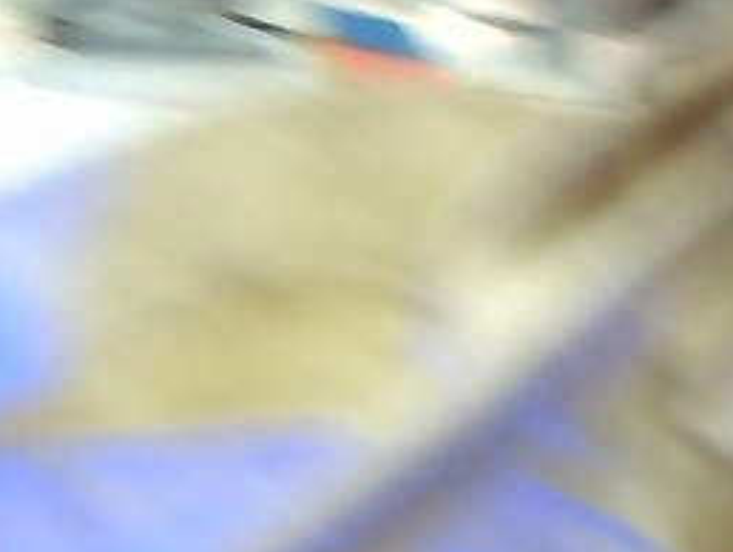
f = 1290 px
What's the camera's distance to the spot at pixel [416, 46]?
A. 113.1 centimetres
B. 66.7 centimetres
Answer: B
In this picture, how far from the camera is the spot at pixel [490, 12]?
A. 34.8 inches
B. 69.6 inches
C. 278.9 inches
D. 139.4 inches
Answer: A
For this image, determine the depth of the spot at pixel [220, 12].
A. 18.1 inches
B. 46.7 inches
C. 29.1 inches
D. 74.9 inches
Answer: C
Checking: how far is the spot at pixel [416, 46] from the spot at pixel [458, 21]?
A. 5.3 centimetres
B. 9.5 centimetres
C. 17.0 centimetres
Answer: C
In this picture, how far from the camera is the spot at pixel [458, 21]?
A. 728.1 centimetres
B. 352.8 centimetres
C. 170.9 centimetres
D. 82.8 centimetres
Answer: D
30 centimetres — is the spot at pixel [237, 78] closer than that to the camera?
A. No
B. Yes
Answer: A
